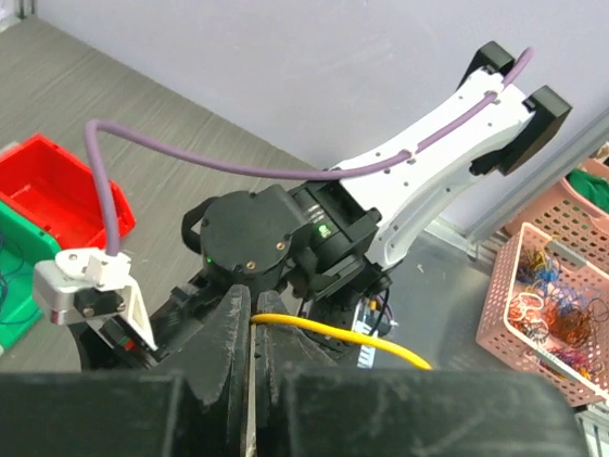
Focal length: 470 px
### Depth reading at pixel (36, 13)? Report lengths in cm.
89.2

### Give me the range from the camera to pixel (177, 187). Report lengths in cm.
77.4

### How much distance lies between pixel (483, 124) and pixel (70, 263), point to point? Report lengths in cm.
34.6

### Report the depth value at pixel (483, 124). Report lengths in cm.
41.8

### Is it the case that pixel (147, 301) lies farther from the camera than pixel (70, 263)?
Yes

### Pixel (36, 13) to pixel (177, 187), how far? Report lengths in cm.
50.1

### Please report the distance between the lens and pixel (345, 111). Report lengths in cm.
89.1

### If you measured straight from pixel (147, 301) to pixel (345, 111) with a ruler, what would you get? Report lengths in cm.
50.5

